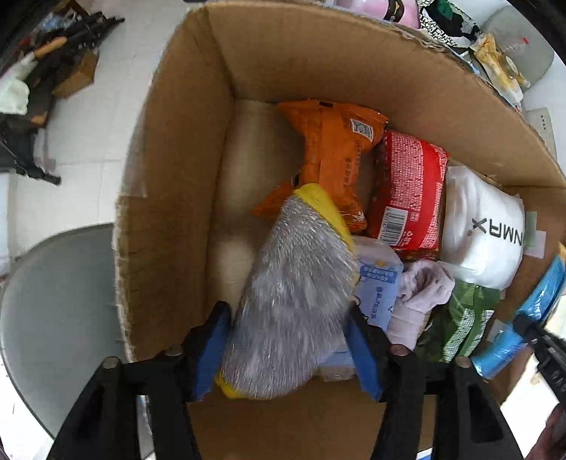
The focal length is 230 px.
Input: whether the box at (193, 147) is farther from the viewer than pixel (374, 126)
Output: No
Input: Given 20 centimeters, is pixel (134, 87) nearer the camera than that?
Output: No
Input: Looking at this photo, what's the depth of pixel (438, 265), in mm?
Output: 142 millimeters
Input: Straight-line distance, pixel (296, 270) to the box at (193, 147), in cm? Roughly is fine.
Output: 8 centimeters
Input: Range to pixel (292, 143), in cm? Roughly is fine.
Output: 17 centimeters
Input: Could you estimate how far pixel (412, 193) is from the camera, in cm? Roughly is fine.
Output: 15 centimeters
